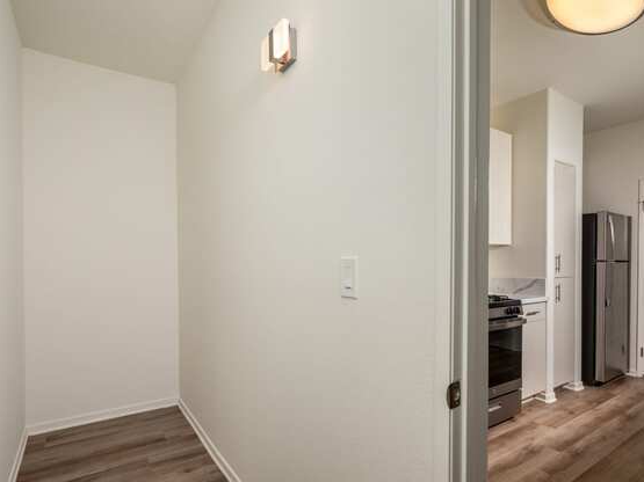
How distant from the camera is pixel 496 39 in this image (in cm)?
272

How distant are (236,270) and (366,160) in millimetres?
1241

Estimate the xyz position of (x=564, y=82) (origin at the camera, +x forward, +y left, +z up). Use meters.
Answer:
(3.37, -2.13, 1.39)

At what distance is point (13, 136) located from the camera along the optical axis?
2568 mm

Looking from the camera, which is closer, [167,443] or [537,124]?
[167,443]

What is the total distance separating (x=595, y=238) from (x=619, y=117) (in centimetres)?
146

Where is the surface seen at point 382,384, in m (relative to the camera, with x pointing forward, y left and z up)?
(1.09, -0.17, -0.40)

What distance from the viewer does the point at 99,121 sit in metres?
3.23

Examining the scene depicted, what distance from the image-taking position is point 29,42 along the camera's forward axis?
2.88 metres

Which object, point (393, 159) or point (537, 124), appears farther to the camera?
point (537, 124)

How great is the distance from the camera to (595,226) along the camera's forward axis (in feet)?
12.8

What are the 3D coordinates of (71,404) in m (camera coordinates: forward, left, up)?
(3.09, 1.90, -1.25)

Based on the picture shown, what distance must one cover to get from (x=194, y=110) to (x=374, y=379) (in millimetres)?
2598

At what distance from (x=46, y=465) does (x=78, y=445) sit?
248 mm

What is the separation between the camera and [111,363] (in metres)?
3.25

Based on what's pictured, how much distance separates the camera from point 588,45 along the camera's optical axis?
2.75 metres

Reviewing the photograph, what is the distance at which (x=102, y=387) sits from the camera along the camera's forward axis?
320 centimetres

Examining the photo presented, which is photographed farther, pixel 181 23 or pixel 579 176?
pixel 579 176

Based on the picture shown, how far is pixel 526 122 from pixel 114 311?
4.03 meters

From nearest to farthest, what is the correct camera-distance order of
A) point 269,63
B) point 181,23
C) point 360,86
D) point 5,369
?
1. point 360,86
2. point 269,63
3. point 5,369
4. point 181,23

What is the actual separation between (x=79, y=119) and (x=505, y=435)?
4026 mm

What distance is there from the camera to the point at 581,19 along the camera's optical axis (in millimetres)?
2090

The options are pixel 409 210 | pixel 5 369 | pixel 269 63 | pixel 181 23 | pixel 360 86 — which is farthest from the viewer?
pixel 181 23
